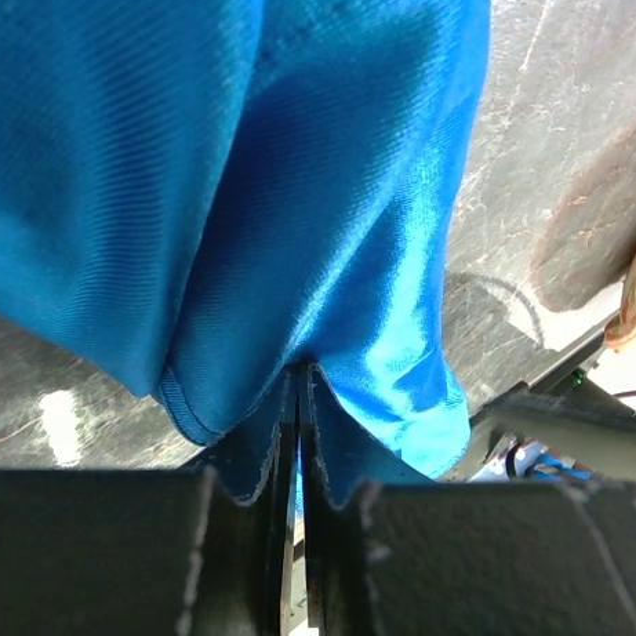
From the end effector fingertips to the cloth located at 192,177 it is 81mm.
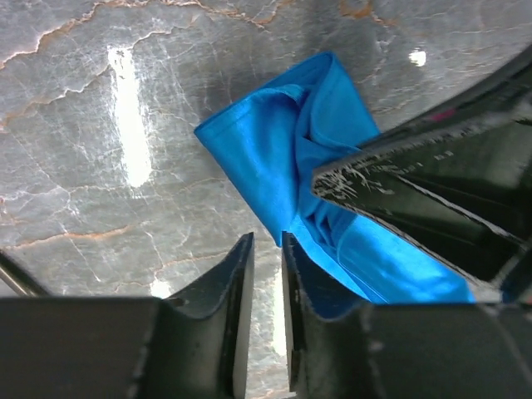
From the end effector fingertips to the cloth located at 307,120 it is 57mm.
